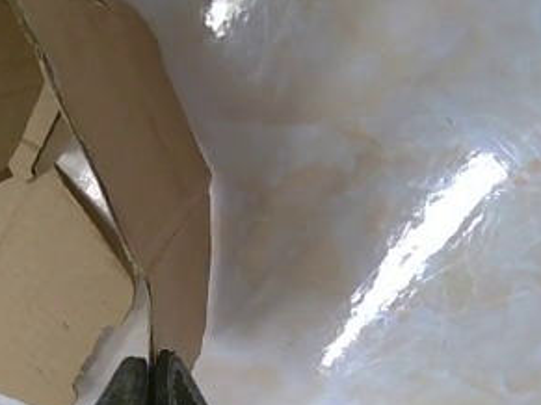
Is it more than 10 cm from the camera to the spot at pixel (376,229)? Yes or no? yes
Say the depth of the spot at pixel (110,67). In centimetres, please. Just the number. 16
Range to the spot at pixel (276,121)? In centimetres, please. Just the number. 21
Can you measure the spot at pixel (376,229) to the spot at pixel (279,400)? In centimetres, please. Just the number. 6
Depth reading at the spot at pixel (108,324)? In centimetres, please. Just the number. 23
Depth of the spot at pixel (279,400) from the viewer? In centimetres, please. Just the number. 23
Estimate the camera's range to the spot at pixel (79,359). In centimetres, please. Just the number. 23
